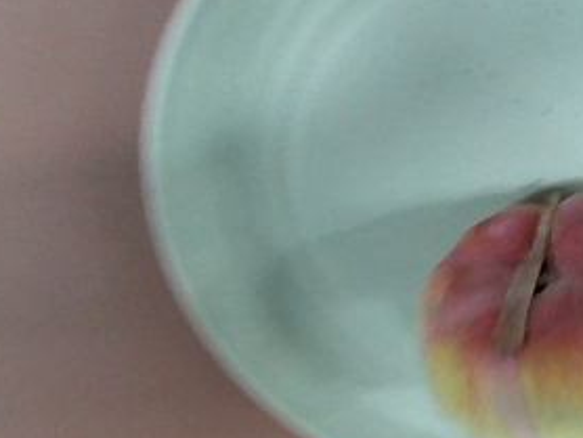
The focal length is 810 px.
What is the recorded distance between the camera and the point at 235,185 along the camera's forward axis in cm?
25.4

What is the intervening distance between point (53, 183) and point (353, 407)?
13.2 centimetres

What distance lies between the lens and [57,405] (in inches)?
14.26

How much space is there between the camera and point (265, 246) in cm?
26.4

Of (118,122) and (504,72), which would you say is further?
(118,122)

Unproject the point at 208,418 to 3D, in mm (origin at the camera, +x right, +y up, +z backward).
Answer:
(-33, -82, -336)

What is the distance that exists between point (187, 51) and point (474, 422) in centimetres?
12.8

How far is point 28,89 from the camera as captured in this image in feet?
0.906

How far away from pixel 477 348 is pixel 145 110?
13.3 cm

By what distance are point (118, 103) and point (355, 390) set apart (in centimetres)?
12.5

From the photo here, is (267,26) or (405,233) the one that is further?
(405,233)

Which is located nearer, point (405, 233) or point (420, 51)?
point (420, 51)

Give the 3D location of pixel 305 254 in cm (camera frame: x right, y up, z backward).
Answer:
(0.5, -1.2, -26.3)

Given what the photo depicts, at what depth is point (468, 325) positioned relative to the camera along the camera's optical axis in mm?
198

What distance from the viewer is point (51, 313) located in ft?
1.087

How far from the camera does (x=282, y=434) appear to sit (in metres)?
0.328

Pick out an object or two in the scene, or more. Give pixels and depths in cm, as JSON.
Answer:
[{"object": "pale green plastic plate", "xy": [330, 82], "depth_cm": 23.1}]

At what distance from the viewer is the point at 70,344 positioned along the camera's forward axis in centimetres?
33.8
